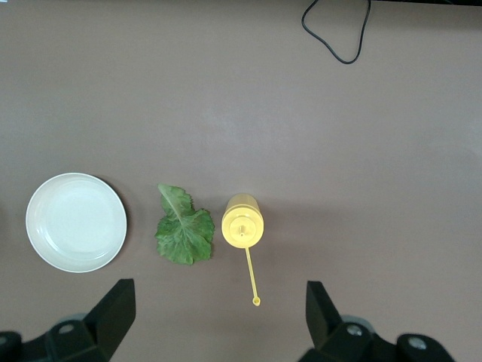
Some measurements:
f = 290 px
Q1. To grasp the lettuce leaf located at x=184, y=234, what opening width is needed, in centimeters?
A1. Roughly 11.0 centimeters.

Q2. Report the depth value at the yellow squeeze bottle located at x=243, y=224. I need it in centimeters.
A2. About 41.1 centimeters.

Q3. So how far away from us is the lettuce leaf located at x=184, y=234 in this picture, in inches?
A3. The camera is 22.5 inches from the lettuce leaf located at x=184, y=234.

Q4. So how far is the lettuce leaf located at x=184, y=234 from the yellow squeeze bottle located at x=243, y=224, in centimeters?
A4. Roughly 20.2 centimeters in a straight line.

